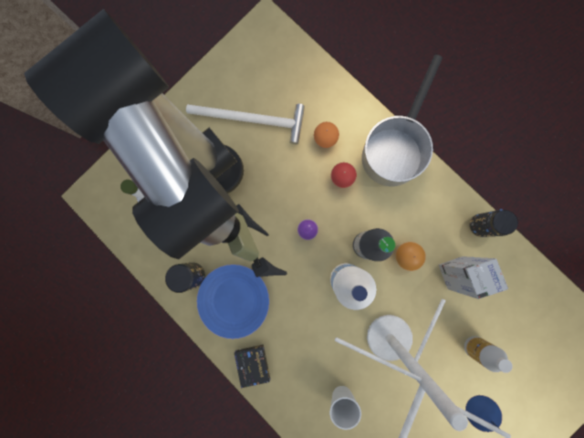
Prompt: Compared with the ball at (484, 411), is the can at (184, 276) closer to the camera?
Response: no

Prompt: How far does the bottle at (487, 355) lie from the point of view of this shot? Roughly is fine.
Response: 0.87m

Prompt: Estimate the distance from the camera to the cup at (344, 409). Roughly is fine.
Response: 0.97m

Prompt: What is the distance between the camera and the spot at (167, 74)? Roughly is fine.
Response: 1.92m

Prompt: Depth-wise, which is further back, the spot at (216, 206) or the spot at (298, 109)?
Response: the spot at (298, 109)

